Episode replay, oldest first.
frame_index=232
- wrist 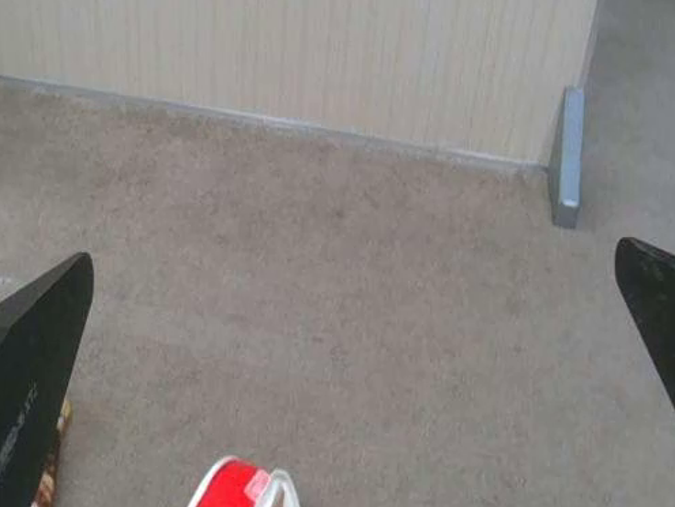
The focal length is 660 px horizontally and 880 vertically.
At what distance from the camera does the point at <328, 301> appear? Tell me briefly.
Measured from the camera, the point at <328, 301> is 78.7cm away.
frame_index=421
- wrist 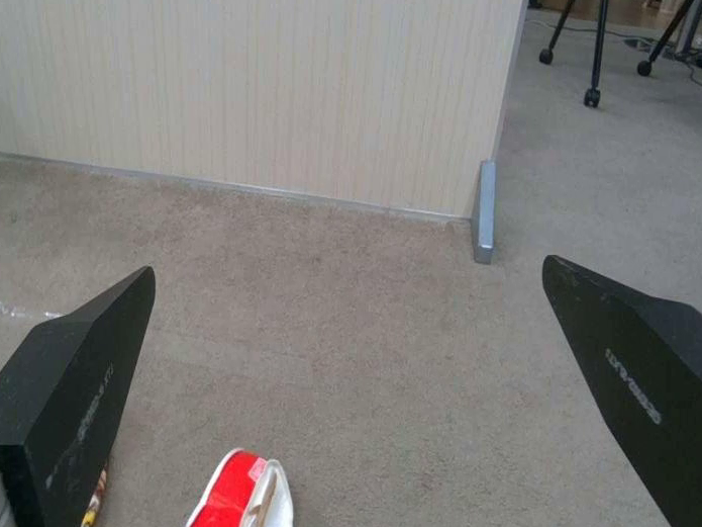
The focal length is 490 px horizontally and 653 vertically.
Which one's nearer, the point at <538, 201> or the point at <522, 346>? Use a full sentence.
Between the point at <538, 201> and the point at <522, 346>, the one more in the foreground is the point at <522, 346>.
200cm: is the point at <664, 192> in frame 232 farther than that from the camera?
No.
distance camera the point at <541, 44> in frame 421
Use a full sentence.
The camera is separated from the point at <541, 44> in frame 421 by 256.2cm.
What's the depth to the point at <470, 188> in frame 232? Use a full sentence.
The camera's distance to the point at <470, 188> in frame 232 comes out to 102.0cm.
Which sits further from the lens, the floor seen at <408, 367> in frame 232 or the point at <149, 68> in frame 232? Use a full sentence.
Of the point at <149, 68> in frame 232 and the floor seen at <408, 367> in frame 232, the camera is farther from the point at <149, 68> in frame 232.
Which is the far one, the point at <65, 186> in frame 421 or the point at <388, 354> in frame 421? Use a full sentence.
In terms of distance to the camera, between the point at <65, 186> in frame 421 and the point at <388, 354> in frame 421 the larger belongs to the point at <65, 186> in frame 421.
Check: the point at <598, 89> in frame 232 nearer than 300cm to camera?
Yes.
